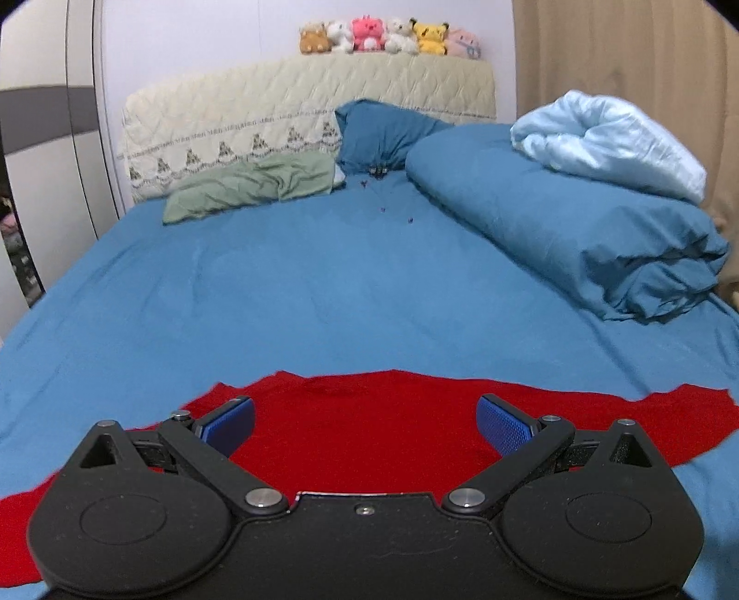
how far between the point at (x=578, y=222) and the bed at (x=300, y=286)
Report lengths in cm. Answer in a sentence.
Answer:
The distance of the point at (x=578, y=222) from the bed at (x=300, y=286) is about 47.8 cm.
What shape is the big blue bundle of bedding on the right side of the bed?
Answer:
It is a long, thick roll, roughly like a cylinder.
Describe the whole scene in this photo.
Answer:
A bed with blue bedding stands against a wall, with a row of plush toys along the top of its headboard. Rolled and folded bedding lies on the right side, and a red cloth is spread across the near part of the bed. A black two-fingered gripper is at the bottom of the view.
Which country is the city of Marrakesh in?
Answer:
Marrakesh is in Morocco.
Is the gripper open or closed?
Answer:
It is open.
